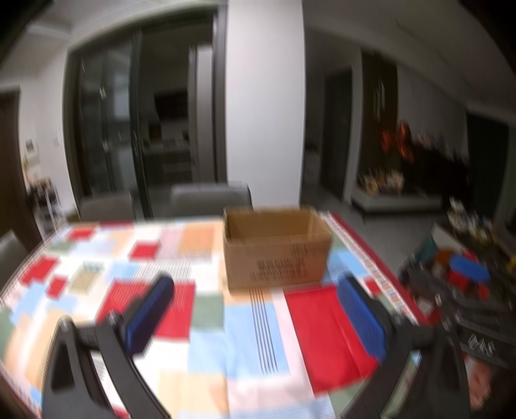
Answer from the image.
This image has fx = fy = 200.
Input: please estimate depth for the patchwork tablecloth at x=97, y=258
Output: 523mm.
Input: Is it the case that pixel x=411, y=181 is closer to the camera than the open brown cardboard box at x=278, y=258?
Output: No.
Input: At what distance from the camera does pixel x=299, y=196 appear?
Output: 1630mm.
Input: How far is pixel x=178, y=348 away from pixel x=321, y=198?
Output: 2985mm.
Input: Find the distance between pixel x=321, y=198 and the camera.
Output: 2984mm.
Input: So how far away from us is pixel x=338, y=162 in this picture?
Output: 2875mm.
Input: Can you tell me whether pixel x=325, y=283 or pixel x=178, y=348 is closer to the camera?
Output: Pixel x=178, y=348.
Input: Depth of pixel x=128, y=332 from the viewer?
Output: 61mm.
